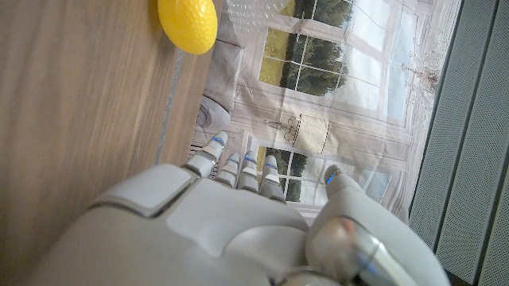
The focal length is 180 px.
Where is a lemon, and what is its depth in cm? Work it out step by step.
Pixel: (188, 17)
Edges: (162, 27), (216, 27)
Apparent size = 216 − 162 = 54 px
Physical size ≈ 5.4 cm
Depth = focal length × physical size ÷ apparent size = 180 × 5.4 ÷ 54 = 18.0 cm
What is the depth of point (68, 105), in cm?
10.8
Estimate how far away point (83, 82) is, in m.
0.11
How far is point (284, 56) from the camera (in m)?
0.54
